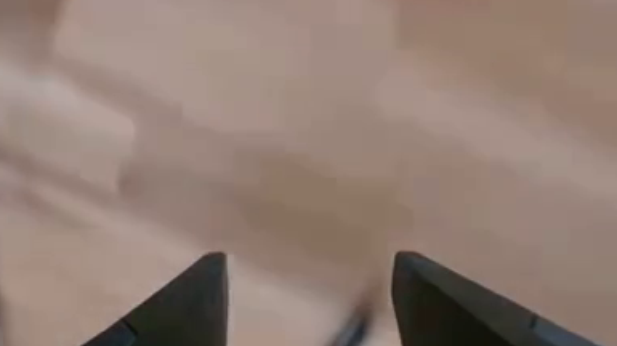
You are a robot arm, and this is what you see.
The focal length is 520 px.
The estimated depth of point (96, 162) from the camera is 23.1 centimeters.
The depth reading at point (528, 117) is 21.8 centimeters.
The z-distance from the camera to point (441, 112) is 21.9 centimeters.
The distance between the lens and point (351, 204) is 22.5 centimeters.
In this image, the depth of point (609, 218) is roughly 22.0 centimeters.
